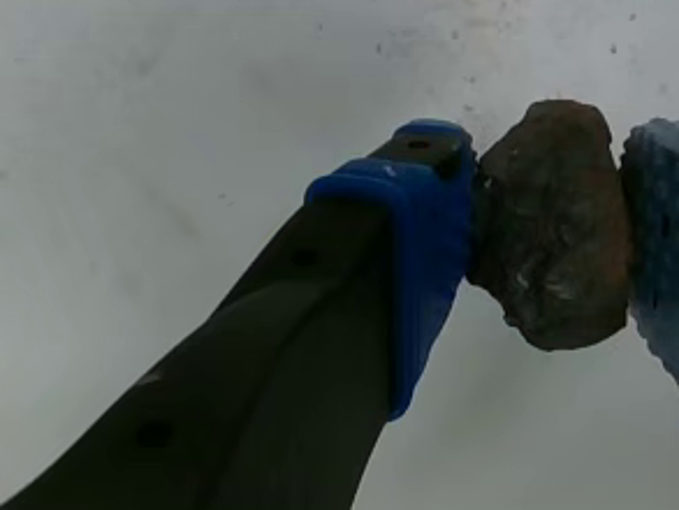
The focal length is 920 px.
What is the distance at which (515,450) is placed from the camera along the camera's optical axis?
7.09 inches

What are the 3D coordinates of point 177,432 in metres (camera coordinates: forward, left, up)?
(0.082, 0.014, -0.015)

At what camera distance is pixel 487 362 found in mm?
169

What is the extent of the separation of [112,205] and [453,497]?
0.290ft

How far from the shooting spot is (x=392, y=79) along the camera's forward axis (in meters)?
0.140

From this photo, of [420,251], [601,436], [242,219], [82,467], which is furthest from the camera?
[601,436]

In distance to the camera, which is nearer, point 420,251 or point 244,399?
point 244,399

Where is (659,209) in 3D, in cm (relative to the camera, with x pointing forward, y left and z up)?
(12.6, -4.6, 0.6)

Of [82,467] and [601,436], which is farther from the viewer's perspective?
[601,436]

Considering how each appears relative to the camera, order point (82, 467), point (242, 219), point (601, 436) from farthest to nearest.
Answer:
point (601, 436) → point (242, 219) → point (82, 467)

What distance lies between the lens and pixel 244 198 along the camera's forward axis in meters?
0.153

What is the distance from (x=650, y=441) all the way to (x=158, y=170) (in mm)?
106

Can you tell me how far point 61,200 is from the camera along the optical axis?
6.09 inches

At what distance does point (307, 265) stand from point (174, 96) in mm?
50

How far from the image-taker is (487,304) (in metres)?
0.162

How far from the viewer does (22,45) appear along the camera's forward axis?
14.1cm

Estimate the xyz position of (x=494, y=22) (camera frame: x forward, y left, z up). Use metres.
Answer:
(0.134, -0.023, 0.035)

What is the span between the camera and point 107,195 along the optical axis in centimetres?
15.4

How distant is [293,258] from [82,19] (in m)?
0.057

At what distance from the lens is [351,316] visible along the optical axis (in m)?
0.106

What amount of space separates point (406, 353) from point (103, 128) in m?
0.061

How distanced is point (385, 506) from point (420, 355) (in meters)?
0.069

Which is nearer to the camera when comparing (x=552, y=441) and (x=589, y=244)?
(x=589, y=244)
